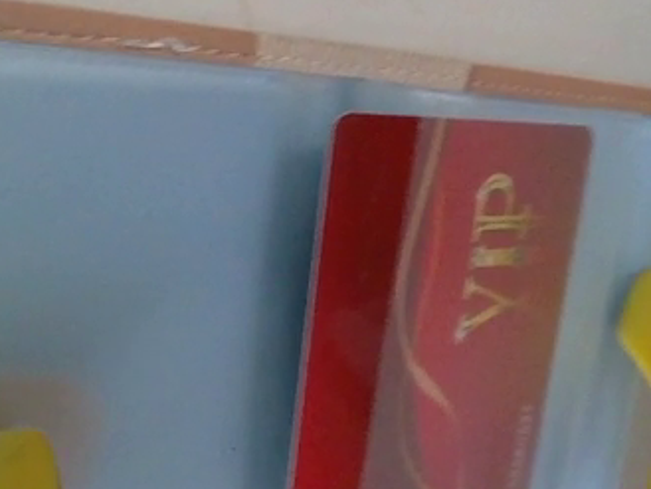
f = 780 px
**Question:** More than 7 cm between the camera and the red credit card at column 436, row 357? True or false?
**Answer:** True.

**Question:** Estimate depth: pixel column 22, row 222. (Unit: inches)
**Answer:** 4.2 in.

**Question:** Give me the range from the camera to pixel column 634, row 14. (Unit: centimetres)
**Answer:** 15.9 cm.

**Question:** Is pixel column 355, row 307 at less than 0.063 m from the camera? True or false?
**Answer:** False.

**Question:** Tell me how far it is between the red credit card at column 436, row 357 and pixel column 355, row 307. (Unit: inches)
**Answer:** 0.8 in.

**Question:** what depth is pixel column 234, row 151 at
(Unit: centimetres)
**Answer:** 12.0 cm.

